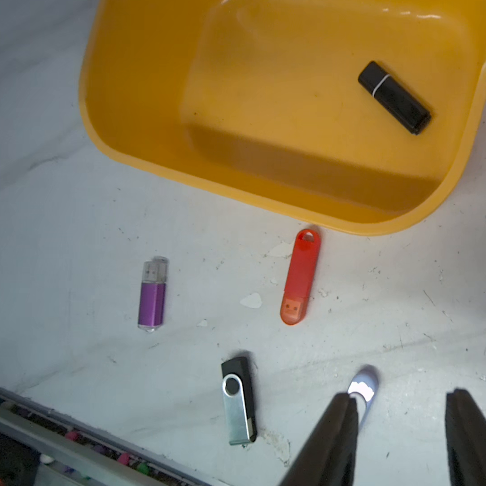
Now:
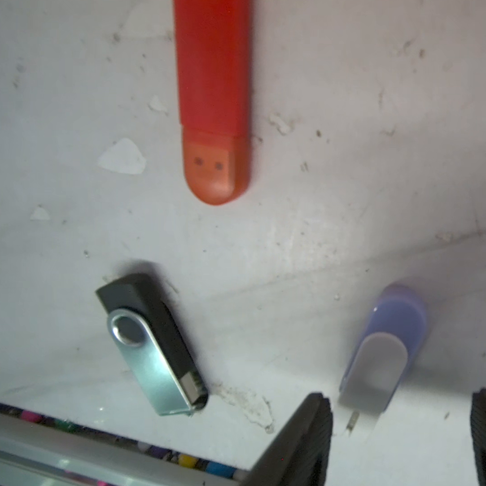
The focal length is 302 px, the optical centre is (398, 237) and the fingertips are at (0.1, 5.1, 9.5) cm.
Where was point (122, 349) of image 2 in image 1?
[224, 397]
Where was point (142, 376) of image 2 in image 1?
[230, 413]
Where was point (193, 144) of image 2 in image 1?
[287, 299]
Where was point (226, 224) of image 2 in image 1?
[290, 334]
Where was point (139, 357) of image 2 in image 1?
[232, 402]
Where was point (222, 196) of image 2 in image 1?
[293, 321]
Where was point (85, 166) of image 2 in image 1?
[233, 303]
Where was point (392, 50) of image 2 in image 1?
[368, 270]
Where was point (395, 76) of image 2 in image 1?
[369, 279]
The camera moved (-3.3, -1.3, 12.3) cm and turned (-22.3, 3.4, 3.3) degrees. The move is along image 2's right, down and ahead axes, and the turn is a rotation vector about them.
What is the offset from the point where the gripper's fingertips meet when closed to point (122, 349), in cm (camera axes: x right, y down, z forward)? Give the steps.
In image 1: (224, 397)
Lens distortion: small
Corrected for the turn = (224, 397) rotated by (22.3, -3.4, -3.3) degrees = (228, 278)
Disparity in x = 228 - 122 = 106 px
Pixels from centre = 228 - 398 = -170 px
Depth = (focal length * move right - pixels from centre * move ahead) / disparity = (302 * (-3.3) - (-170) * 12.3) / 106 = (-996.6 - (-2091)) / 106 = 1094.4 / 106 = 10.3 cm
Right of the camera: about -9.4 cm
Down from the camera: about 3.6 cm
From the fingertips = (right, down, depth) - fingertips = (-9.4, 3.6, 10.3) - (0.1, 5.1, 9.5) = (-9.5, -1.5, 0.8) cm
If I closed now, would that point be between the fingertips? no
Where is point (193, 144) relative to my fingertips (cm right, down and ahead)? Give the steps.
In image 1: (287, 299)
Lens distortion: small
Corrected for the turn = (287, 299) rotated by (22.3, -3.4, -3.3) degrees = (267, 187)
Disparity in x = 267 - 193 = 74 px
Pixels from centre = 267 - 398 = -131 px
Depth = (focal length * move right - pixels from centre * move ahead) / disparity = (302 * (-3.3) - (-131) * 12.3) / 74 = (-996.6 - (-1611.3)) / 74 = 614.7 / 74 = 8.3 cm
Right of the camera: about -5.6 cm
Down from the camera: about -2.4 cm
From the fingertips = (right, down, depth) - fingertips = (-5.6, -2.4, 8.3) - (0.1, 5.1, 9.5) = (-5.7, -7.5, -1.2) cm
If I closed now, would that point be between the fingertips? no
